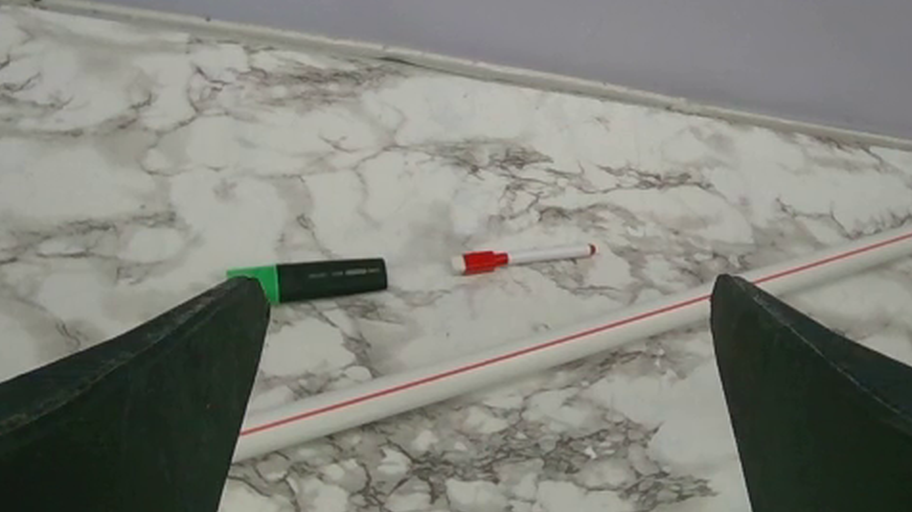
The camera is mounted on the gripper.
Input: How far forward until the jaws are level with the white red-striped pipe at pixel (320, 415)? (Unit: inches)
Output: 4.2
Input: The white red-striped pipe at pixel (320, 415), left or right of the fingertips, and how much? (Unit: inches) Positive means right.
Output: -4.5
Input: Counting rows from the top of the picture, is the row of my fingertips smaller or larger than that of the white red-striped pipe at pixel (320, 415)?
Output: smaller
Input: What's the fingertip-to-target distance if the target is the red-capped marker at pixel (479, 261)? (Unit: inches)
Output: 15.6
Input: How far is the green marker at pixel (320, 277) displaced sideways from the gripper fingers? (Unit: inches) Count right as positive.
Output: -5.0
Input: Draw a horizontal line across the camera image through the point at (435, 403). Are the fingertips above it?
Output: yes
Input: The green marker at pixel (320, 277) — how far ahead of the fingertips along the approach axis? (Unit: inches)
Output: 8.0
